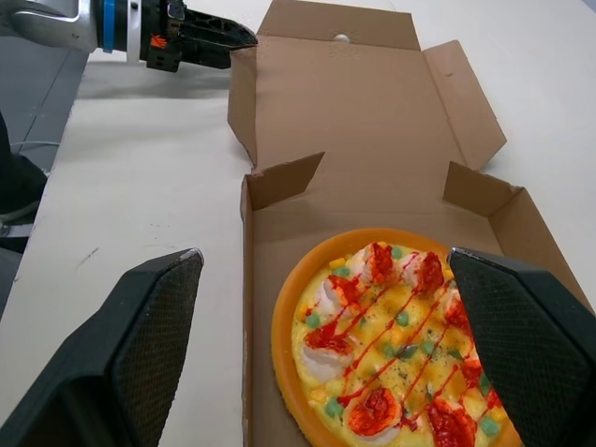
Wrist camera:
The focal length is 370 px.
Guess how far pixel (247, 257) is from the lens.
246 millimetres
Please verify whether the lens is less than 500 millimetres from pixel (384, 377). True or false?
True
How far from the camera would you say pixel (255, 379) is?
222 millimetres
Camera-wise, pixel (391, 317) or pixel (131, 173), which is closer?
Pixel (391, 317)
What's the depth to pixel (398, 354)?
232 millimetres
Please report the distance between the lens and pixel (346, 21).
442 millimetres
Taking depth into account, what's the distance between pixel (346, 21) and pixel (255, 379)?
415 millimetres
